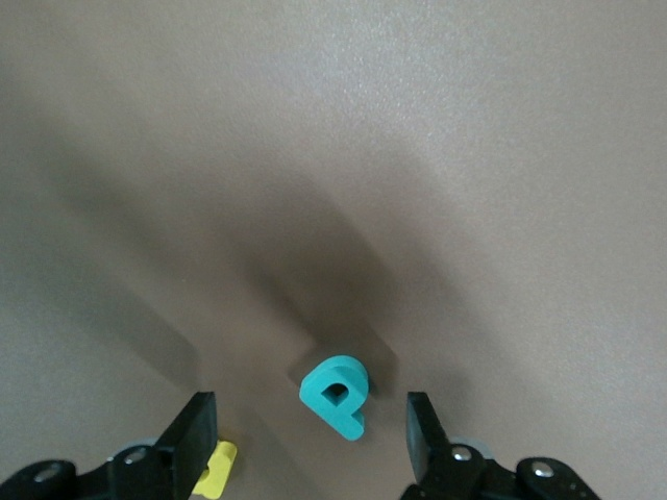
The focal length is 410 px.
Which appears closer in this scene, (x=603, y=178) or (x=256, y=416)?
(x=603, y=178)

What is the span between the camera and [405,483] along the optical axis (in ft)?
0.576

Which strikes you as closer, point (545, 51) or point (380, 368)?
point (545, 51)

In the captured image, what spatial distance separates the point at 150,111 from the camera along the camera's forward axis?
13.9cm

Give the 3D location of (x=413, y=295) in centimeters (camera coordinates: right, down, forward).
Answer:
(2.9, 1.5, 15.3)

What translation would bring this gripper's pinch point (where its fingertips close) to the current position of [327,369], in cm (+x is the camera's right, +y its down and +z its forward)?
(0.7, -1.7, -0.6)

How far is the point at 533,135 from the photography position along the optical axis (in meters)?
0.137

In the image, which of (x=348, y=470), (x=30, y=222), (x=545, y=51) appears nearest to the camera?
(x=545, y=51)

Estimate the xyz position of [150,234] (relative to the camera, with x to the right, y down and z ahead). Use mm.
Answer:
(-69, -7, 150)

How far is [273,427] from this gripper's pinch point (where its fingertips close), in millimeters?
21

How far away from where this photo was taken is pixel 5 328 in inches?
6.38

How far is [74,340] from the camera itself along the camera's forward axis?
16.3 cm

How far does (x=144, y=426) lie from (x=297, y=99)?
0.488 ft

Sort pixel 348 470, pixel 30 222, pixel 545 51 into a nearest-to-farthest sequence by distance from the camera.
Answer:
pixel 545 51
pixel 30 222
pixel 348 470

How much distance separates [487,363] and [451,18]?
0.125 m

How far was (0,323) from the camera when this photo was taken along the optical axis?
0.162 metres

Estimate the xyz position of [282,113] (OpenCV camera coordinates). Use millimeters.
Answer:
(-18, -48, 138)

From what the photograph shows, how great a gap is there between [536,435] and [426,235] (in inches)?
3.90

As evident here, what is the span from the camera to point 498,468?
0.111 m

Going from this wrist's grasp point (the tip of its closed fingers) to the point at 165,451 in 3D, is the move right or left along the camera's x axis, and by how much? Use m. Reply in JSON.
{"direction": "left", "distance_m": 0.039}

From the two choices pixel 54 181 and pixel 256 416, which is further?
pixel 256 416

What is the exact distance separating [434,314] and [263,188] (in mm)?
80

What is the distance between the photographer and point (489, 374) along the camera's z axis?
0.161 metres

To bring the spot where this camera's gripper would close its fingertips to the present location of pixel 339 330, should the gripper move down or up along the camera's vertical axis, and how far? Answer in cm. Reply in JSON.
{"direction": "up", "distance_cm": 3.3}

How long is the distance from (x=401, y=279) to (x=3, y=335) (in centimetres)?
16.2

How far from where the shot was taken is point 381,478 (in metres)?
0.176

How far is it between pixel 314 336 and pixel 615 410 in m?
0.127
